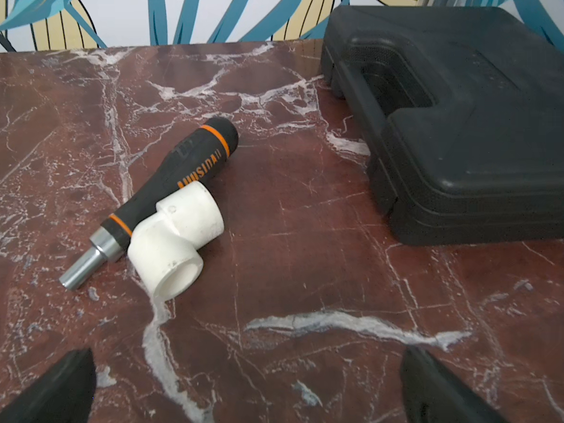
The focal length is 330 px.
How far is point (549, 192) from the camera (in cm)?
18.6
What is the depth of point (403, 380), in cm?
9.6
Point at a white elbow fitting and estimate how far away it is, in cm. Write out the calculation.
Position in the image: (184, 224)
Edge pixels: (150, 216), (203, 263)
Apparent size = √((203 − 150)² + (263 − 216)²) = 71 px
Real size ≈ 4.1 cm
Distance = focal length × real size / apparent size = 330 × 4.1 / 71 = 19.1 cm
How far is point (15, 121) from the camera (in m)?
0.30
